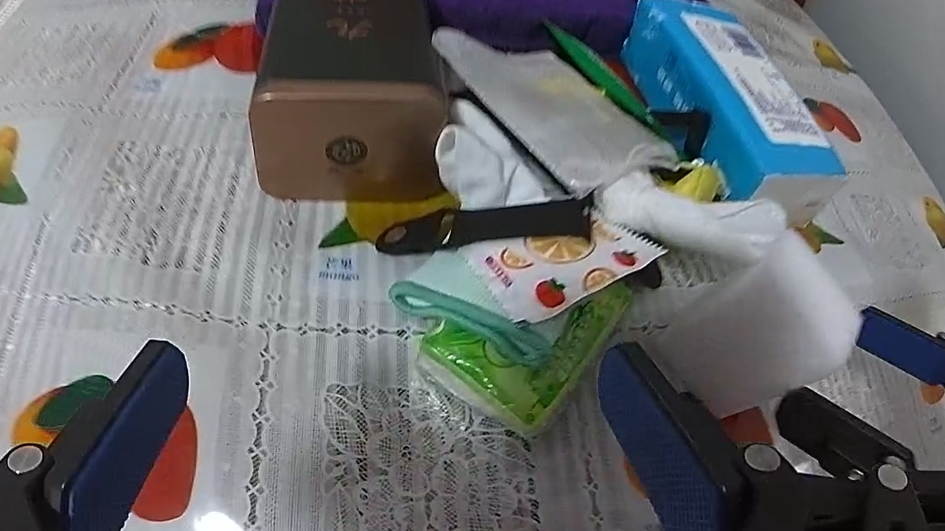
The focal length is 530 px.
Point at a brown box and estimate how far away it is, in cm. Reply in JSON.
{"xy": [347, 91], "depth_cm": 20.5}
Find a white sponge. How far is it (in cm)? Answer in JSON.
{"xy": [765, 316], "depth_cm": 15.0}
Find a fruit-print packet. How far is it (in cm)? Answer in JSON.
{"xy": [560, 274], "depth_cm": 18.2}
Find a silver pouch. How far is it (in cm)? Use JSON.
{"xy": [550, 110], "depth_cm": 23.0}
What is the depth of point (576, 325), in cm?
18.7
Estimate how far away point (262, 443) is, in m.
0.173
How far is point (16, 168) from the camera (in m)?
0.239
